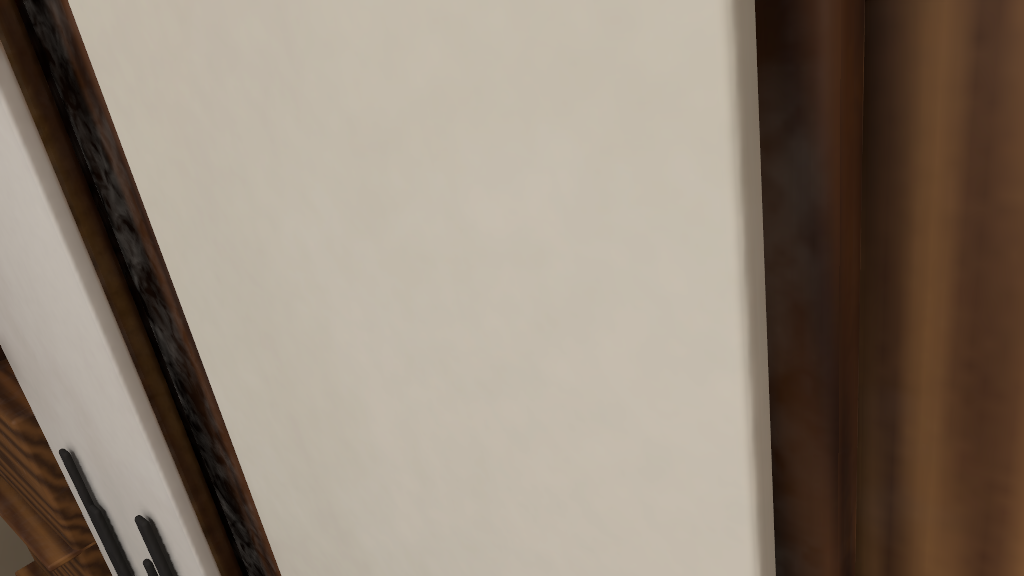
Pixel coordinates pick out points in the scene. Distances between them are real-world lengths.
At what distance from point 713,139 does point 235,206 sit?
331 mm

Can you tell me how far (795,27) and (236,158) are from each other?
0.312m

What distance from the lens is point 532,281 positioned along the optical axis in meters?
0.325

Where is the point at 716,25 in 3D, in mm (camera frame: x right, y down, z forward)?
(60, -77, 227)

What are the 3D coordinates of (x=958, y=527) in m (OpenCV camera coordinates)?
(0.229, 0.123, 0.397)

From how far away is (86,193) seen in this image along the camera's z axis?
0.983 metres

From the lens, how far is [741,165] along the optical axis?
244 mm

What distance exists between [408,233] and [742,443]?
179 millimetres

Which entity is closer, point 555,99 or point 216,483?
point 555,99

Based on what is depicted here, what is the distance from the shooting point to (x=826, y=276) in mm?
331

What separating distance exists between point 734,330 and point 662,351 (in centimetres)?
3.4

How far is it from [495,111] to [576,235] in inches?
2.26

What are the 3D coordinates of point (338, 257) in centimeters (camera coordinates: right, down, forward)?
(-9.4, -1.7, 42.1)

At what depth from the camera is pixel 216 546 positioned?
1198 mm

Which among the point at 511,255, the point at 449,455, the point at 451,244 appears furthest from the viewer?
the point at 449,455

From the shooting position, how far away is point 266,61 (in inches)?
15.36

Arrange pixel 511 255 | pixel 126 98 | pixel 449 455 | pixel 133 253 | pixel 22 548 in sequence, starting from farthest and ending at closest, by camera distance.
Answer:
1. pixel 22 548
2. pixel 133 253
3. pixel 126 98
4. pixel 449 455
5. pixel 511 255

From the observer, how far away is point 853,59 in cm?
30.1

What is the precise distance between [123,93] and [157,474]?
507 mm

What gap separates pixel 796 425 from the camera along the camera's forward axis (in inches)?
14.59

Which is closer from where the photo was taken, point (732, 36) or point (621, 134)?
point (732, 36)

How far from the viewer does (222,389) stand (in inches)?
24.51

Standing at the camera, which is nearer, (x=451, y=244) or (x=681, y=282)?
(x=681, y=282)
